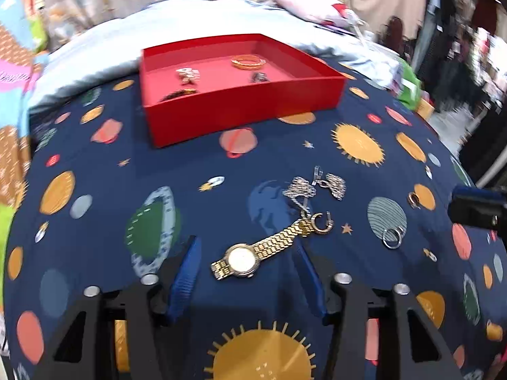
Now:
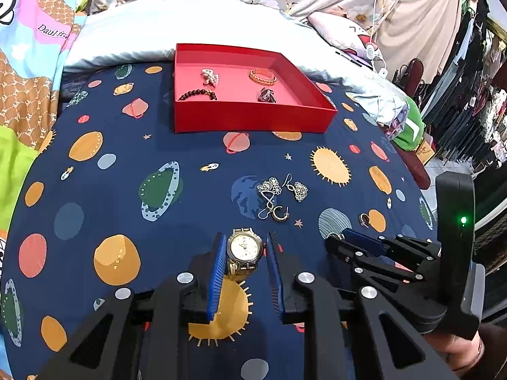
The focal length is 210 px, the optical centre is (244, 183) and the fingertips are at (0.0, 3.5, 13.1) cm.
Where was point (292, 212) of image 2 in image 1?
[335, 217]
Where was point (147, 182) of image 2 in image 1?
[134, 224]
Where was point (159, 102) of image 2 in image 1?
[133, 116]
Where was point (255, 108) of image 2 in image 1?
[250, 93]
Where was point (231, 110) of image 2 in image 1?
[221, 103]
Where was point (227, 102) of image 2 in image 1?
[213, 92]
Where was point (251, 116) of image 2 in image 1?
[248, 104]
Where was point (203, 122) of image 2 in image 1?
[189, 126]
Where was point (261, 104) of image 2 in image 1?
[256, 86]
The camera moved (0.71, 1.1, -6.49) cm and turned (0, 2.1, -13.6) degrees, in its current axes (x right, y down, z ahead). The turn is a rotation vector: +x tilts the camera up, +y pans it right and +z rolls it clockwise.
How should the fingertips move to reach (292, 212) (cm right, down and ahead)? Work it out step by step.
Match in image 1: (335, 217)
Lens distortion: too large to triangulate
Depth ≈ 22.4 cm
Right of the camera = (x - centre x) · depth / focal length = (292 - 244) · 22.4 / 210 = 5.1 cm
Down from the camera = (y - centre y) · depth / focal length = (212 - 183) · 22.4 / 210 = 3.1 cm
From the fingertips = (right, down, depth) - fingertips = (5.1, 3.1, 22.4) - (0.0, 3.5, 13.1) = (5.1, -0.4, 9.3) cm
Between the fingers? no
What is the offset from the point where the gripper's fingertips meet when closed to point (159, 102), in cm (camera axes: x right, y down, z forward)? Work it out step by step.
Match in image 1: (133, 116)
Lens distortion: too large to triangulate
Depth ≈ 28.8 cm
Right of the camera ≈ -13.2 cm
Down from the camera ≈ -12.7 cm
From the fingertips = (right, down, depth) - fingertips = (-13.2, -12.7, 28.8) - (0.0, 3.5, 13.1) = (-13.2, -16.2, 15.7) cm
Between the fingers? no
